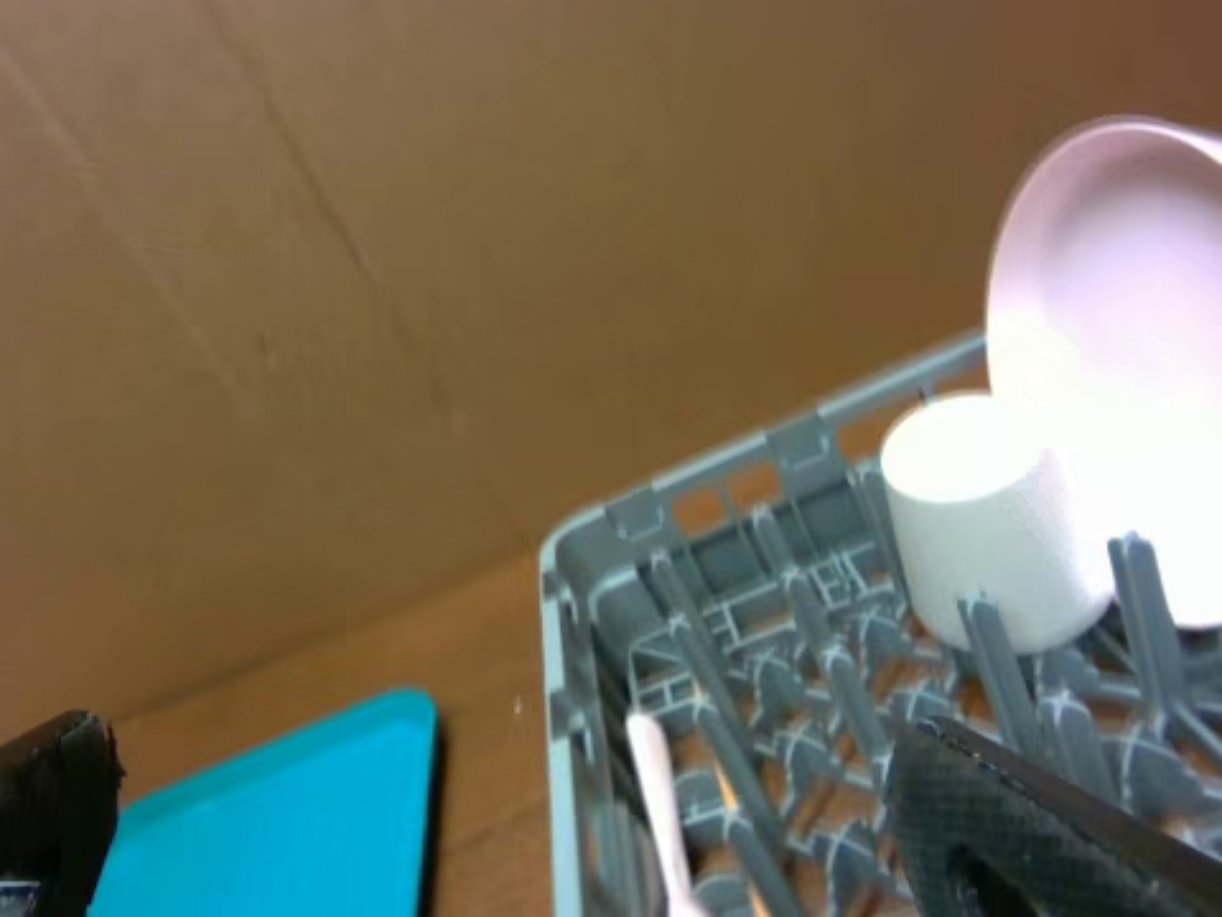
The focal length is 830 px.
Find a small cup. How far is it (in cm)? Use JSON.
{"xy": [999, 538], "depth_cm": 30.2}
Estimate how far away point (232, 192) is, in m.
0.559
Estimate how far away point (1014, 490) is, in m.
0.294
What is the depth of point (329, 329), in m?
0.602
